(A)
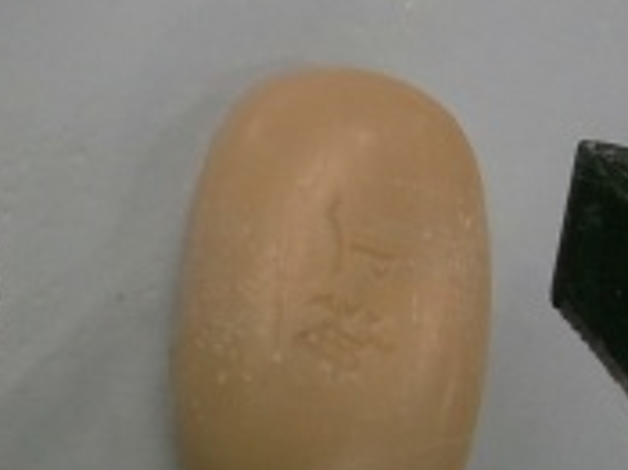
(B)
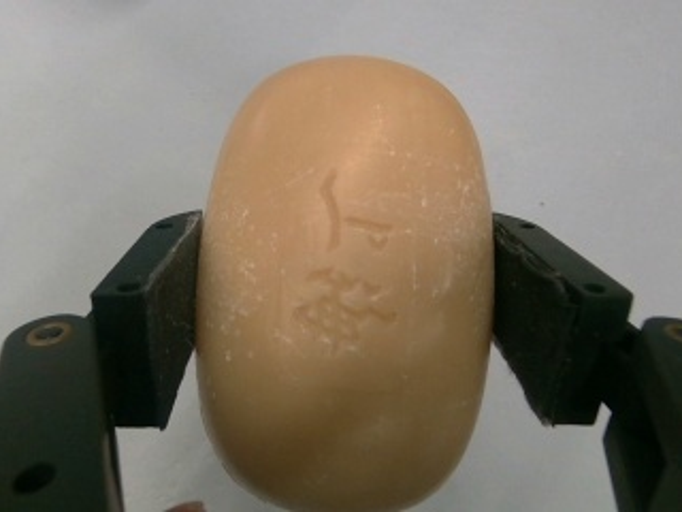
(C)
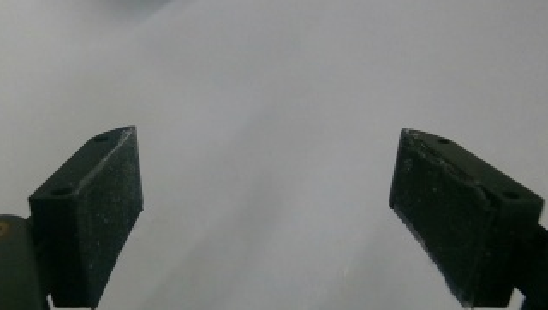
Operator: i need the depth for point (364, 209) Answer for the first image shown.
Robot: 143 mm
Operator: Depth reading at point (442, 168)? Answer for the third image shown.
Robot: 88 mm
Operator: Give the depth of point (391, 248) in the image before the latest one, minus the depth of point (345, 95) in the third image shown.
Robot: -131 mm
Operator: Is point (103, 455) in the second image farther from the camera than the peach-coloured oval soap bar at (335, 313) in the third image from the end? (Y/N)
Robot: N
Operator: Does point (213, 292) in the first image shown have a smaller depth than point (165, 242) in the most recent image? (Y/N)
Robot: Y
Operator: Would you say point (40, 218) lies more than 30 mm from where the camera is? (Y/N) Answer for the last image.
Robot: Y
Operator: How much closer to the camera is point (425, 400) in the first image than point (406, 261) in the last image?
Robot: 39 mm
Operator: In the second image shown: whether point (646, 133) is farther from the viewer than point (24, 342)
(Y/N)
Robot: Y
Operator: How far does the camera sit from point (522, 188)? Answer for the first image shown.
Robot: 178 mm
